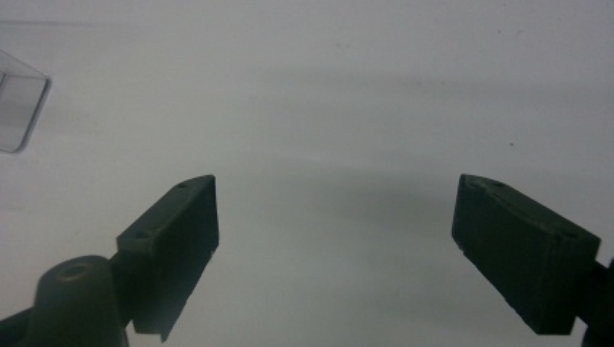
the organizer near (18,101) depth beyond the spot at pixel (569,25):
6.5 cm.
distant one of the spot at pixel (290,86), the spot at pixel (341,252):
The spot at pixel (290,86).
the spot at pixel (559,292) depth (from camera):
6.4 cm.
the organizer near (18,101) ↔ the spot at pixel (290,86) distance:
20.6 cm.
distance camera to the spot at pixel (278,308):
15.9 cm.
viewer distance to the spot at pixel (18,165):
21.5 cm.
point-to-point distance the spot at pixel (559,292)–the spot at pixel (341,252):
10.3 cm.
the spot at pixel (335,88) distance from viewpoint:
18.4 cm.
